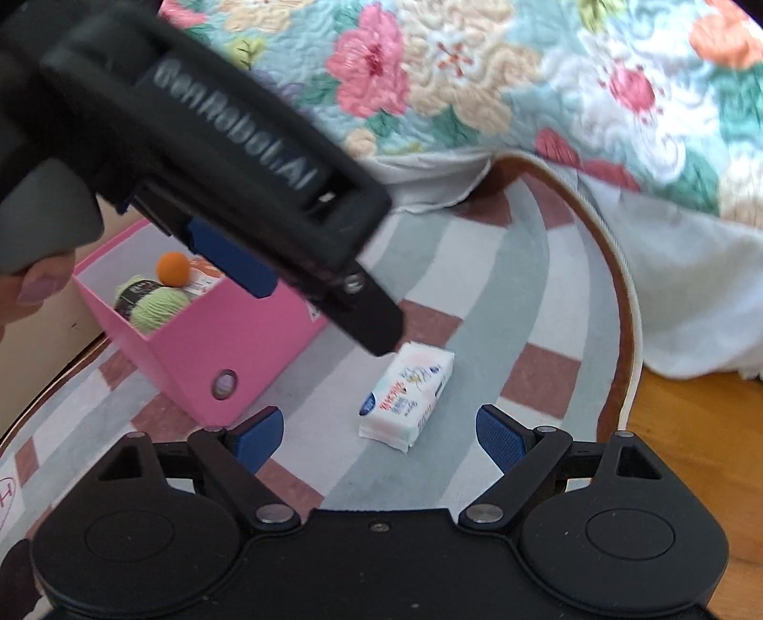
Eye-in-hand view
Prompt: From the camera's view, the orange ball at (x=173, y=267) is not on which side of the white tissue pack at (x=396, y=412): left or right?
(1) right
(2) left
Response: (1) right

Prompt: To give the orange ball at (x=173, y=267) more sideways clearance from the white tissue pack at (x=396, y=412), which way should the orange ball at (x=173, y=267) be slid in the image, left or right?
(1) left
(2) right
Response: (1) left

